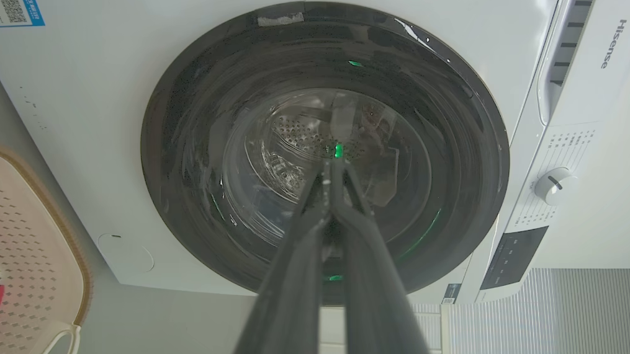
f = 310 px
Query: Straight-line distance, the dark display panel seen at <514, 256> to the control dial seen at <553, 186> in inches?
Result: About 7 in.
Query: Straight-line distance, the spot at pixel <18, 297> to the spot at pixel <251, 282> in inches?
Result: About 13 in.
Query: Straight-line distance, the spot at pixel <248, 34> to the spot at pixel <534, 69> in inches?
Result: About 14 in.
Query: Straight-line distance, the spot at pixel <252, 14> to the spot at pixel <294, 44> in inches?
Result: About 2 in.
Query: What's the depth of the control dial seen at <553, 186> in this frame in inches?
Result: About 17 in.
